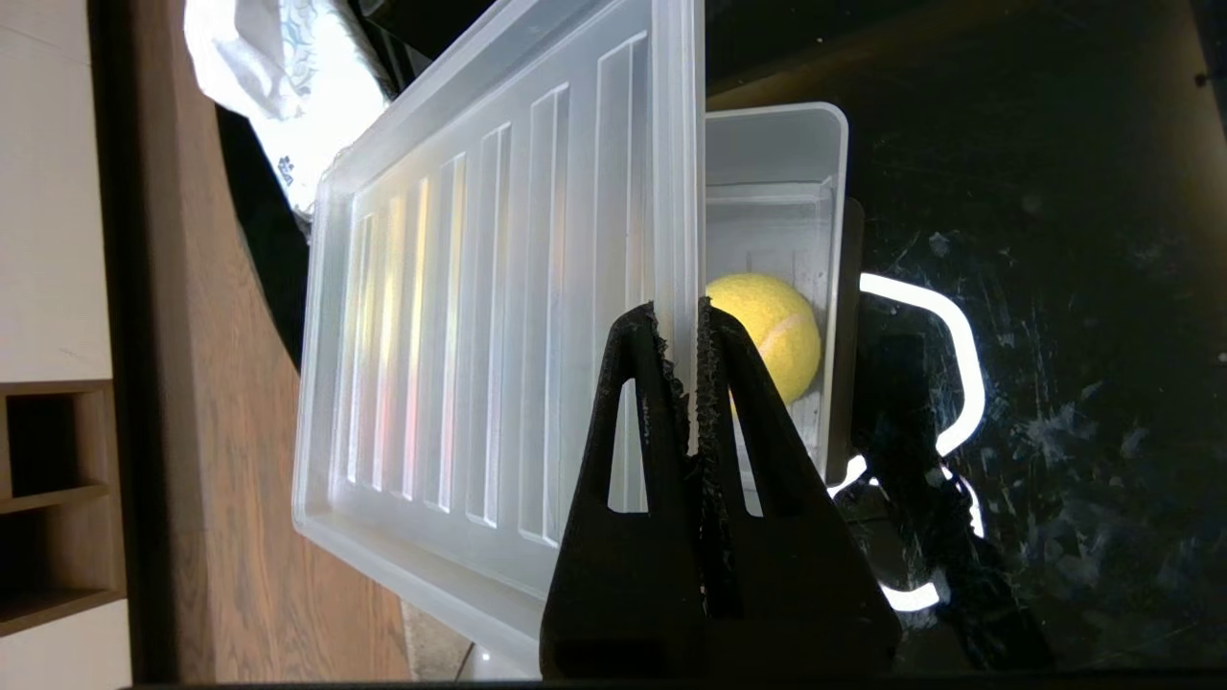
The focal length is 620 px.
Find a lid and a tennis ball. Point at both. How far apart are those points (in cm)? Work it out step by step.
Lid: pixel (509, 209), depth ≈ 19.7 cm
Tennis ball: pixel (752, 295), depth ≈ 25.7 cm
Offset across the image ≈ 9.3 cm
Depth offset = 25.7 - 19.7 = 6.0 cm
Distance = sqrt(offset across the image^2 + depth offset^2) = sqrt(9.3^2 + 6.0^2) = 11.1 cm
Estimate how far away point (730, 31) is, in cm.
32.0
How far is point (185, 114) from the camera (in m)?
1.20
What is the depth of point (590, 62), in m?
0.17
